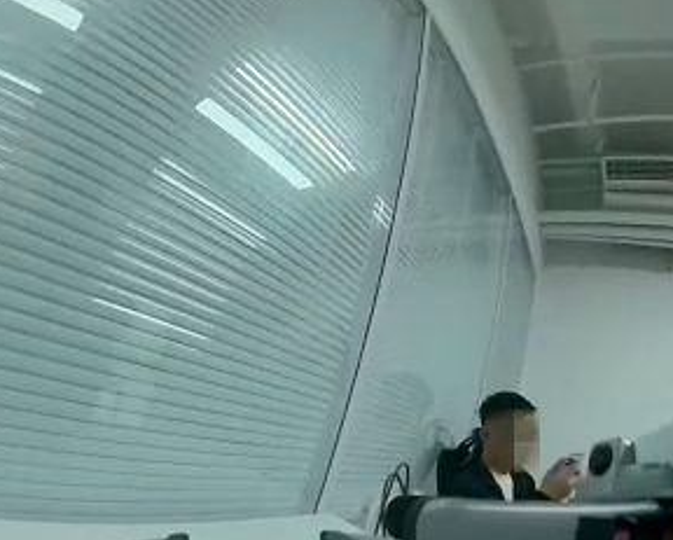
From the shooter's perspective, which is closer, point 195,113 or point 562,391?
point 195,113

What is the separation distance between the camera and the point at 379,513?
0.724m

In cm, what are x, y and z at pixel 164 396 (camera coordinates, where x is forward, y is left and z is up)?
(42.9, 23.7, -17.1)

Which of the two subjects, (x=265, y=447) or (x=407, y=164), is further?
(x=407, y=164)

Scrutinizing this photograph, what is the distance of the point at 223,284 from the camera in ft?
1.711

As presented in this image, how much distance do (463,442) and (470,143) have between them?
45.41 inches

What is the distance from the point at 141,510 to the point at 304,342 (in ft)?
1.363

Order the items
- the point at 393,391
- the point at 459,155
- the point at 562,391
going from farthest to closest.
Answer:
the point at 562,391 > the point at 459,155 > the point at 393,391

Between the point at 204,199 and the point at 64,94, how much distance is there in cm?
23.1

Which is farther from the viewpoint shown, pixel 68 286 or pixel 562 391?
pixel 562 391

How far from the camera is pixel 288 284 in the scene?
63.3 cm

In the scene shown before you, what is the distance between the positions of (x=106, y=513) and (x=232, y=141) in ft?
1.933

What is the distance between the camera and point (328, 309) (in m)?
0.719

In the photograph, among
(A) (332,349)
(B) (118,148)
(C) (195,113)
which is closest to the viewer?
(B) (118,148)

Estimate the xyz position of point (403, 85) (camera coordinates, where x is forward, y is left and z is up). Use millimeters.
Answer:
(992, -193, 509)

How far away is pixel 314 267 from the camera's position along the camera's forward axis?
68.8 centimetres

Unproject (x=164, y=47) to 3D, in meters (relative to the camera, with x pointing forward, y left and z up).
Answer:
(0.450, 0.221, 0.330)

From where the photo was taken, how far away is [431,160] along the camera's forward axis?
1102mm

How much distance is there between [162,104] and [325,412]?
630 millimetres

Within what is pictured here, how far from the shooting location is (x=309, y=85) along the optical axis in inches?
27.44

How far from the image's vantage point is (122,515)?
13.90 inches

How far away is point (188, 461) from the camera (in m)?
0.450

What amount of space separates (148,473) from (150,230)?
348 mm
